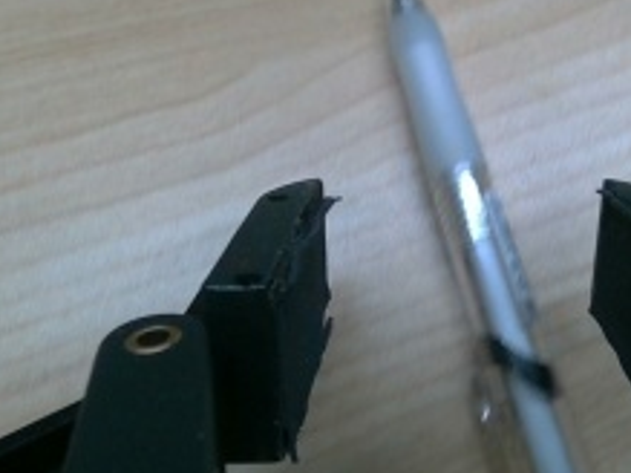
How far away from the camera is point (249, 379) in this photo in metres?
0.076

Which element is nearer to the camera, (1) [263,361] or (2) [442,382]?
(1) [263,361]

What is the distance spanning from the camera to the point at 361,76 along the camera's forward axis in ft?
0.444

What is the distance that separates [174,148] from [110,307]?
3.4cm

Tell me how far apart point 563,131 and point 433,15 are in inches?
1.60

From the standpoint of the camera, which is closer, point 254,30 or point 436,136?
point 436,136

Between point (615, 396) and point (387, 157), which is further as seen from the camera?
point (387, 157)

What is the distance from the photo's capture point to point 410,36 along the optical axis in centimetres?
12.9

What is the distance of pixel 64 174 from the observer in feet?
0.440

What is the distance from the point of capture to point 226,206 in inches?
5.02

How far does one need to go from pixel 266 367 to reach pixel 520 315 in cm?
5.1

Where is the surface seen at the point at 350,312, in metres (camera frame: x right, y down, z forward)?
(0.007, 0.014, 0.116)

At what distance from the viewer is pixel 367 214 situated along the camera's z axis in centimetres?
12.3

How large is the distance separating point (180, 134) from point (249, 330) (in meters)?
0.072

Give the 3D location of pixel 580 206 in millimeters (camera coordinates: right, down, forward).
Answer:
(53, -6, 118)

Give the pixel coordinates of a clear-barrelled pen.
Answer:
(479,266)

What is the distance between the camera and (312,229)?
88 mm

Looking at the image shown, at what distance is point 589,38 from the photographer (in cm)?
13.3
